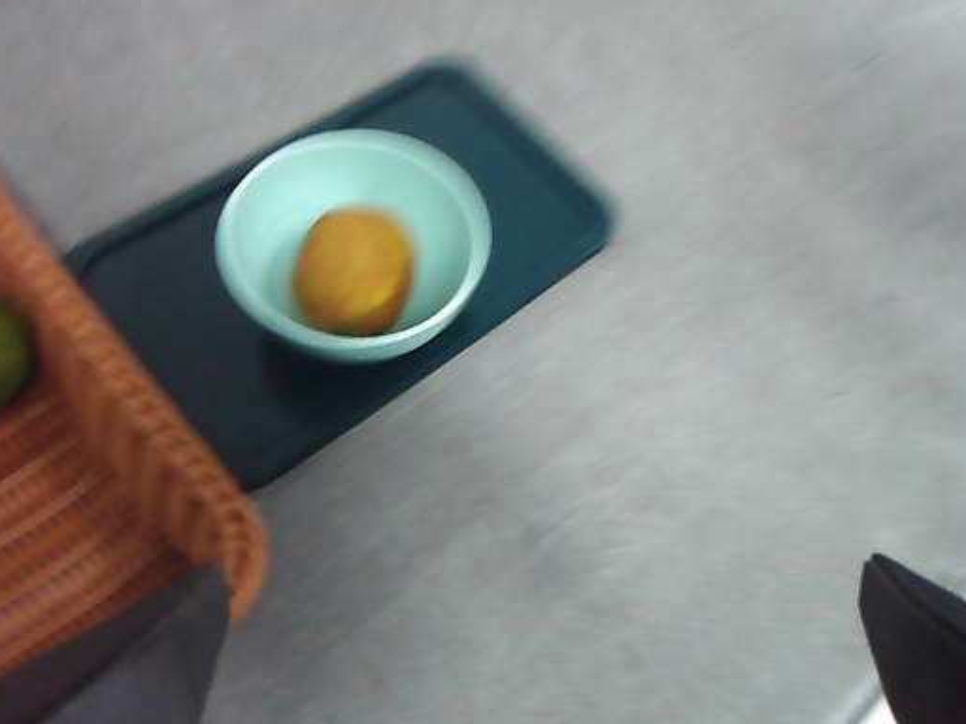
Only counting the approach direction, the mint-green bowl at (327, 170) is forward of the fingertip plane by 351 millimetres.
The lateral correction needed for the mint-green bowl at (327, 170) is to the left.
